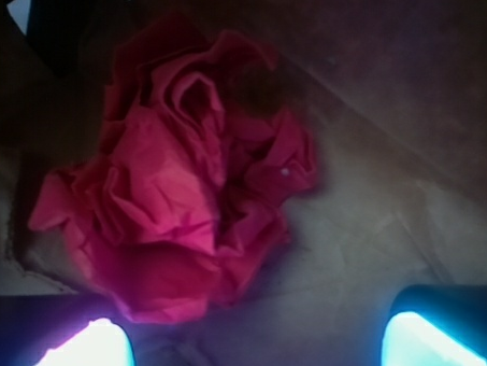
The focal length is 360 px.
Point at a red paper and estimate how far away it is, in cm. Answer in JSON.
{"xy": [171, 221], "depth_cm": 6.0}
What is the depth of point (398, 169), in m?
0.098
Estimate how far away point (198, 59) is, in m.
0.064
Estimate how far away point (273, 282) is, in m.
0.100
